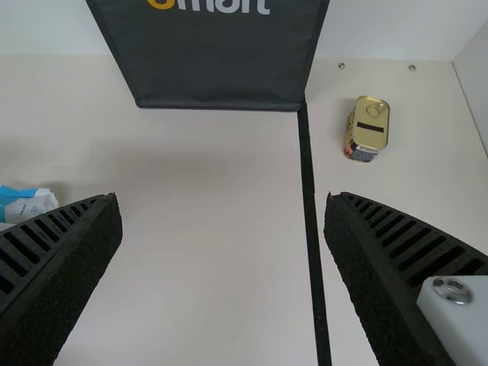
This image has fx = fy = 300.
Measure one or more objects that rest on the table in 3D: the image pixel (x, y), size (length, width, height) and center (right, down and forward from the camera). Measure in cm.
gold tin can: [367, 126]; [10.2, 6.1, 5.1]; [19.7, -8.4, 49.4] cm

